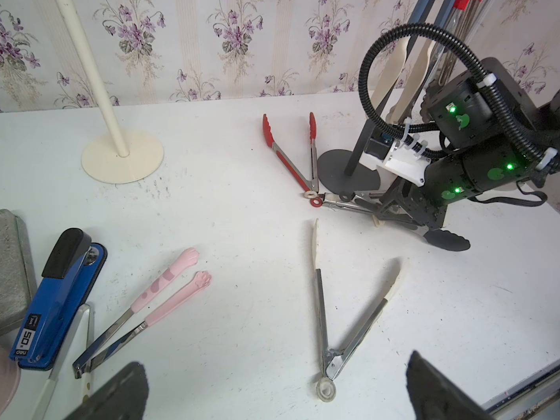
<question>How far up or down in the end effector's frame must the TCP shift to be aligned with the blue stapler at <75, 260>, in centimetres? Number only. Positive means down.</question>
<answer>10.2</answer>
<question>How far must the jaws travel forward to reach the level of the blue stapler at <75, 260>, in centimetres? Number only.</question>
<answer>21.6</answer>
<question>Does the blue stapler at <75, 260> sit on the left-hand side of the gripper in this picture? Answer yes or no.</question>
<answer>yes</answer>
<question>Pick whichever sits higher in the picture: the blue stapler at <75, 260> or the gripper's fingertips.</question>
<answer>the blue stapler at <75, 260></answer>
